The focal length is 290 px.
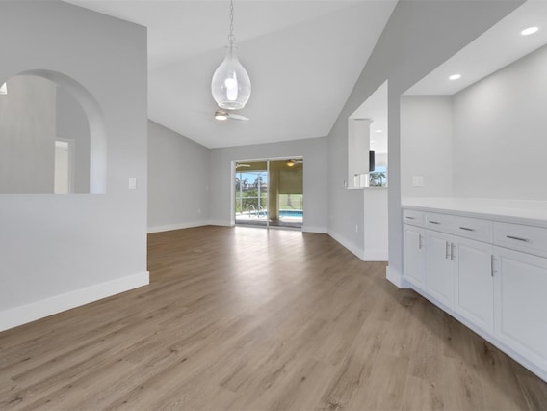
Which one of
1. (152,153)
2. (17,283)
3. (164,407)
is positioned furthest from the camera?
(152,153)

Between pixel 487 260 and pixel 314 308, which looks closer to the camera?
pixel 487 260

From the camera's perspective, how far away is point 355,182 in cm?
495

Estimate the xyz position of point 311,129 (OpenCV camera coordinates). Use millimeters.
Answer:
(945, -1874, 7106)

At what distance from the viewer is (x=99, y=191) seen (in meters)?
2.90

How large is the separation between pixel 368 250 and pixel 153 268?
122 inches

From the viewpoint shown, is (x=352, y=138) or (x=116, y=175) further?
(x=352, y=138)

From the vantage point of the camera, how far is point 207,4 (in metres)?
2.92

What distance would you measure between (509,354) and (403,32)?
119 inches

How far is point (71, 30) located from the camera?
8.51ft

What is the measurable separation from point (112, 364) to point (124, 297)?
124cm

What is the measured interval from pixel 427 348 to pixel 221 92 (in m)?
2.35

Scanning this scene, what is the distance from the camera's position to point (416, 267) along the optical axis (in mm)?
2774

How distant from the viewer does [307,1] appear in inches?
123

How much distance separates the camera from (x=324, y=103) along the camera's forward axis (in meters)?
5.64

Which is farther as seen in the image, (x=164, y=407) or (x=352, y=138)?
(x=352, y=138)

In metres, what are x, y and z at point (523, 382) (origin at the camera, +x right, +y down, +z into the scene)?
(1.36, 0.96, 1.56)

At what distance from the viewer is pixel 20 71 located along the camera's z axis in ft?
7.56

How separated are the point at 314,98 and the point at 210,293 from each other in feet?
13.7

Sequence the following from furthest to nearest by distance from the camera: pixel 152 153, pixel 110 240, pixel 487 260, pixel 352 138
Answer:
pixel 152 153, pixel 352 138, pixel 110 240, pixel 487 260

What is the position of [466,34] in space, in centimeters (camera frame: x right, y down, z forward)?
(140, -124, 207)

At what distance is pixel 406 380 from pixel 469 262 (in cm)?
96

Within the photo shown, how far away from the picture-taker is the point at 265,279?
3418mm
